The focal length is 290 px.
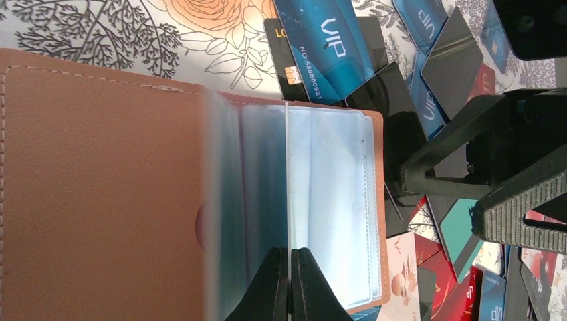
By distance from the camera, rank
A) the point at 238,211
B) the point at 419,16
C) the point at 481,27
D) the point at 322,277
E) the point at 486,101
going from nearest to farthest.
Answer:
the point at 322,277 < the point at 238,211 < the point at 486,101 < the point at 419,16 < the point at 481,27

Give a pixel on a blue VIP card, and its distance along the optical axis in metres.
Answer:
[327,40], 0.152 metres

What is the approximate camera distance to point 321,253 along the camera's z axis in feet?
0.417

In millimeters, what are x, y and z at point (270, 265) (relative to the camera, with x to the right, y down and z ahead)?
(-4, 29, 78)

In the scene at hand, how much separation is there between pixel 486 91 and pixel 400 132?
137 millimetres

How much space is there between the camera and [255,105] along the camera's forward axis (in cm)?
11.6

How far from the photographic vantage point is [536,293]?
0.954ft

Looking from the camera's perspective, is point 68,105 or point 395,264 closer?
point 68,105

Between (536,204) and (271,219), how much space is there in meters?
0.100

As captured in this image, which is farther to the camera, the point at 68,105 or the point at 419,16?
the point at 419,16

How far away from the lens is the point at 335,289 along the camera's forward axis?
0.132m

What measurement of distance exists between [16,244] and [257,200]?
71 millimetres

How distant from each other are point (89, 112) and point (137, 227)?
0.038 m

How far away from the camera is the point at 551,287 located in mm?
318

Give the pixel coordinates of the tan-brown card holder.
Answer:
(100,187)

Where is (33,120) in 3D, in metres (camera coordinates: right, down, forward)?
(-0.069, -0.011, 0.079)

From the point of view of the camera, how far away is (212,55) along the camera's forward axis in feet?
0.389

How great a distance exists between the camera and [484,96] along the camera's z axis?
0.171 meters

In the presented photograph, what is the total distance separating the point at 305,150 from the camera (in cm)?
12.1
